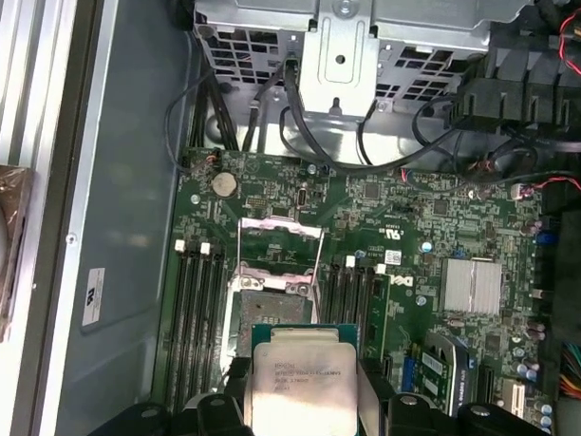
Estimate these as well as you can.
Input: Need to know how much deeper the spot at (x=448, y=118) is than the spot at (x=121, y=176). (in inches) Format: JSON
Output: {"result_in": 2.3}
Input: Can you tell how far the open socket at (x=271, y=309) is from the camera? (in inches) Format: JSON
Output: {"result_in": 12.0}
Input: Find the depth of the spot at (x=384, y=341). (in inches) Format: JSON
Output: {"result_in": 12.0}
